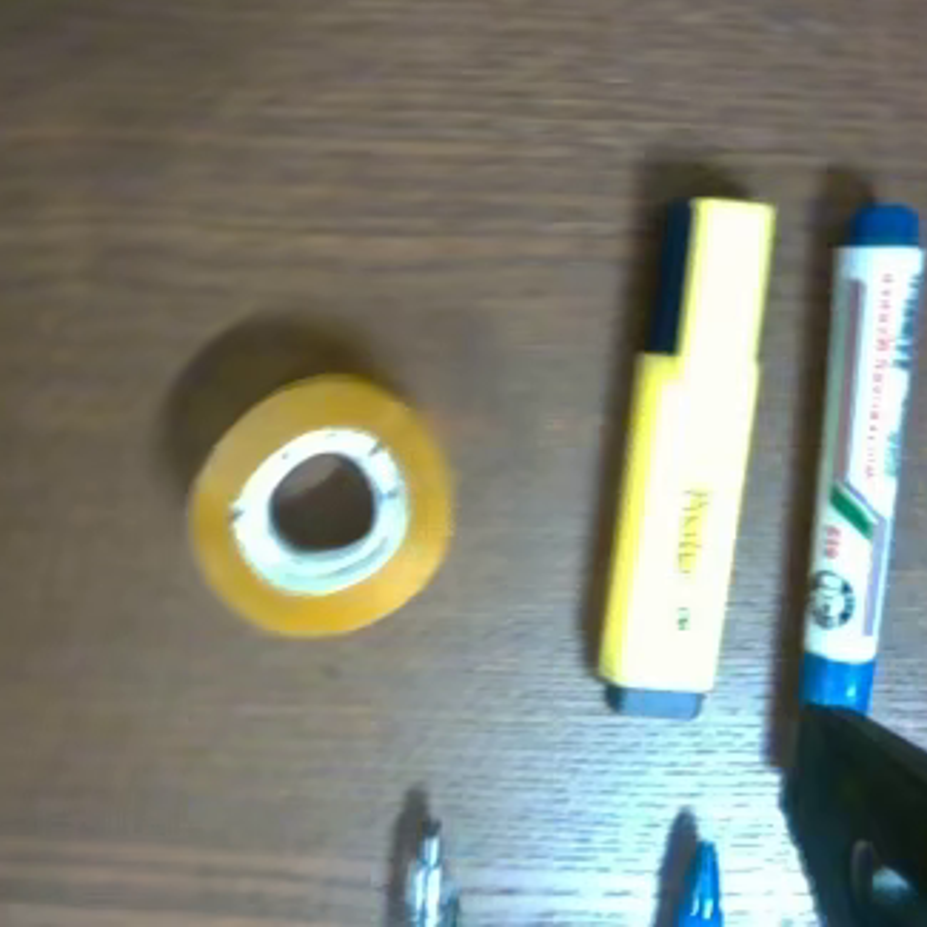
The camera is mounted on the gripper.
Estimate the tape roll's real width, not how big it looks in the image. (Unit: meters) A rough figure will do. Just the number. 0.06
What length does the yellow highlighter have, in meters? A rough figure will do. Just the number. 0.12
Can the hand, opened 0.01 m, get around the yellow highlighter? nope
